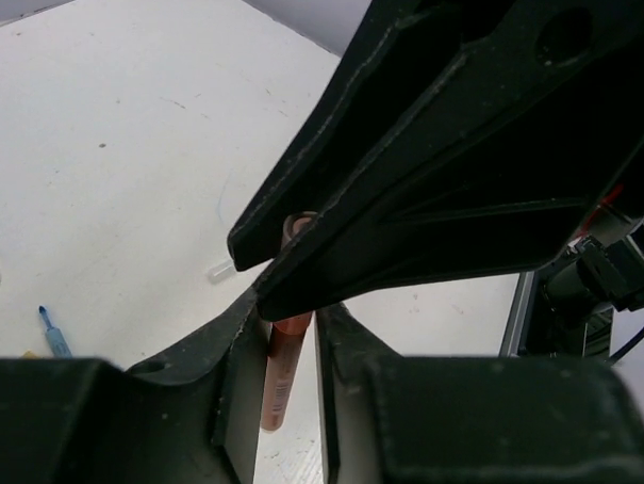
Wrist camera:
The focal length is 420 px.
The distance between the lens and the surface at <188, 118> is 50.3 centimeters.
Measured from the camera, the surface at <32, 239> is 36.4 centimeters away.
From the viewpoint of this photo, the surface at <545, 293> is 50.5 centimeters away.
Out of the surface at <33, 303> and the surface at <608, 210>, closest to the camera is the surface at <608, 210>.
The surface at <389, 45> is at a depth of 8.7 centimeters.
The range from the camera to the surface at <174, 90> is 52.2 centimeters.
